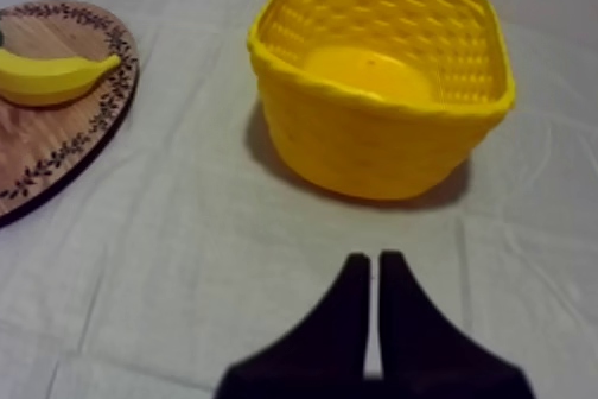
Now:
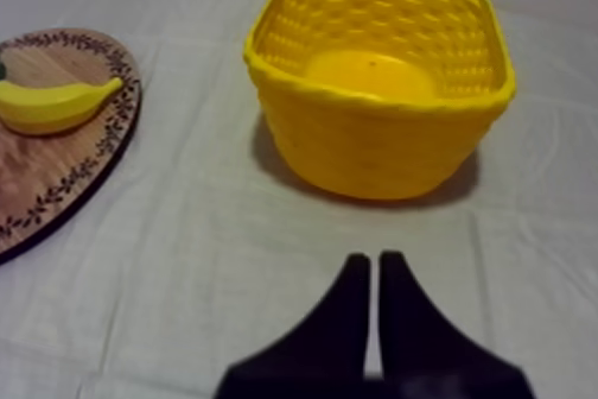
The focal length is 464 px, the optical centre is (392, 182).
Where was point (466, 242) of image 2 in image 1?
[453, 248]
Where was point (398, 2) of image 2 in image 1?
[402, 4]
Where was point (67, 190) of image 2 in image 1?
[56, 164]
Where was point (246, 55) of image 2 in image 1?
[249, 43]
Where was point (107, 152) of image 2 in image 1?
[100, 129]
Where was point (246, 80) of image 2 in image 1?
[246, 68]
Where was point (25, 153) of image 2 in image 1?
[16, 124]
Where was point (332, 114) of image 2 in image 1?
[332, 110]
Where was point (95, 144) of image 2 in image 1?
[88, 120]
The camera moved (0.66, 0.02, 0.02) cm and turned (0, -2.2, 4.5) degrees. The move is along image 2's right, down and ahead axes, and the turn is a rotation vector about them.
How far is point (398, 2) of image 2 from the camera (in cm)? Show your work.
Match in image 1: (402, 4)
Lens distortion: too large to triangulate
Estimated depth ≈ 41.7 cm
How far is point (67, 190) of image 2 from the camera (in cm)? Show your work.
Match in image 1: (56, 164)
Lens distortion: too large to triangulate
Estimated depth ≈ 27.0 cm
